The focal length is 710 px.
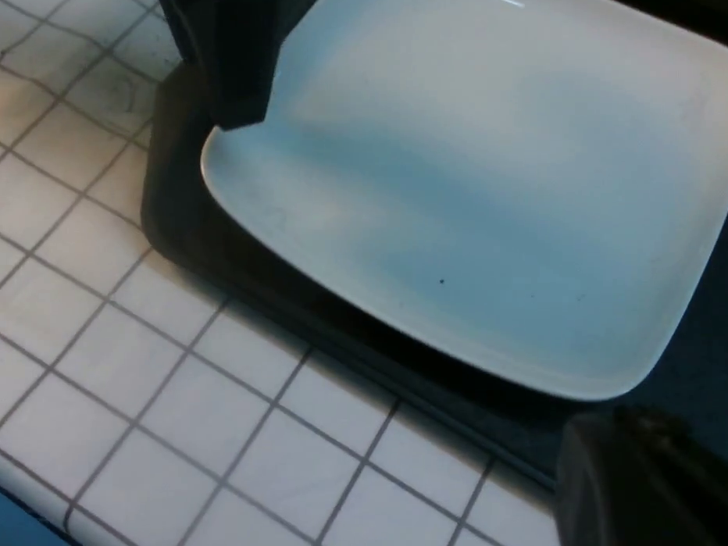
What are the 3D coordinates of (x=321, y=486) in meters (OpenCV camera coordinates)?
(-0.019, 0.095, 0.313)

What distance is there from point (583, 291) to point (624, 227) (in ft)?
0.145

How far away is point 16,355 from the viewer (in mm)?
332

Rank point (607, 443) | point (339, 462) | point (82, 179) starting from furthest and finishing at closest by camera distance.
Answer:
point (82, 179) → point (339, 462) → point (607, 443)

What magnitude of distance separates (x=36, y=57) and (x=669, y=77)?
1.183 ft

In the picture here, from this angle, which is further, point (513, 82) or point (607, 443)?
point (513, 82)

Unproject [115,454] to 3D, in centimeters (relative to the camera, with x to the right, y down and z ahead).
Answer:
(-11.1, 8.1, 31.5)

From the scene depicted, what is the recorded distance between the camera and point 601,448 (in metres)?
0.097

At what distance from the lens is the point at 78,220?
364mm

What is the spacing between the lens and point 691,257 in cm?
37.0

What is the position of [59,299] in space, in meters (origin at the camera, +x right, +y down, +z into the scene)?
(-0.149, 0.013, 0.345)

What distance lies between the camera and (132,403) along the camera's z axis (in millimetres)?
325

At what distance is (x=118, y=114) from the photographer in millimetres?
394

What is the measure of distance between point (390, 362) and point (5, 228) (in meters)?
0.208

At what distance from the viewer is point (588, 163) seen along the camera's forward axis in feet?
1.274

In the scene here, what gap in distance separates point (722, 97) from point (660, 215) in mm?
78

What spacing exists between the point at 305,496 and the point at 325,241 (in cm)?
12.5

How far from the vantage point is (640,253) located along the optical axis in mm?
370

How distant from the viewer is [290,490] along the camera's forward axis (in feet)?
1.023

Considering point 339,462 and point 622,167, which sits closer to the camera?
point 339,462

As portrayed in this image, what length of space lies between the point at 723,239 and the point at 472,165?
0.137 meters

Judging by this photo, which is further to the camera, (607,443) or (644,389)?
(644,389)

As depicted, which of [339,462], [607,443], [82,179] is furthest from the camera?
[82,179]
